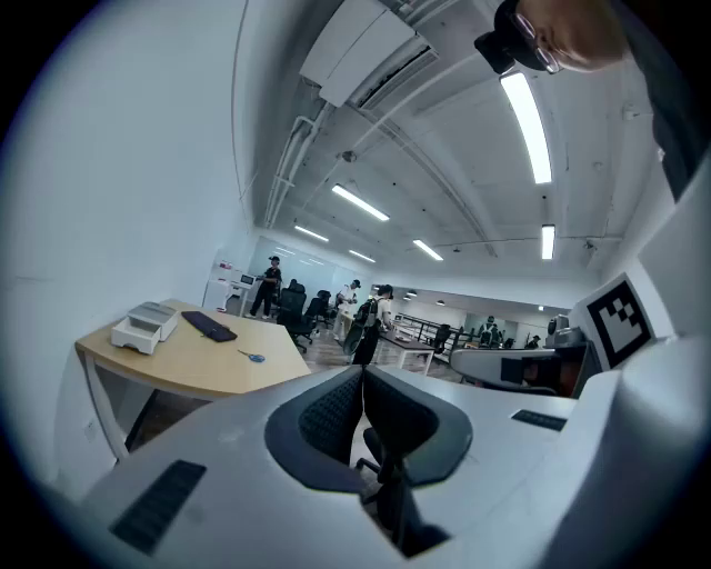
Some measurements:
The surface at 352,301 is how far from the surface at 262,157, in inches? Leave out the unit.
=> 137.2
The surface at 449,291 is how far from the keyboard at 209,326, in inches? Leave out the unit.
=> 216.6
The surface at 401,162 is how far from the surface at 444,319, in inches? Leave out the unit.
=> 183.4
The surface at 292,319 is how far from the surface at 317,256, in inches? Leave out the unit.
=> 121.5
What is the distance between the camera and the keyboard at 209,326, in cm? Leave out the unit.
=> 76.2
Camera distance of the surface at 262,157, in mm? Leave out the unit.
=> 2053
